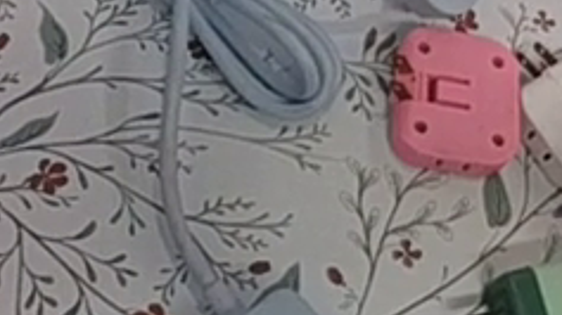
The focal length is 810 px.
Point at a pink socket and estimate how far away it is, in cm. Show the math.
Position in the image: (451, 79)
Edge pixels: (392, 101), (518, 101)
Size in the image = 518 - 392 = 126 px
Actual size: about 5.9 cm
Depth = focal length * actual size / size in the image = 810 * 5.9 / 126 = 37.9 cm
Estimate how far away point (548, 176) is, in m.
0.369
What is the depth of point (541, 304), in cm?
31.4
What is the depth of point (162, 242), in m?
0.319
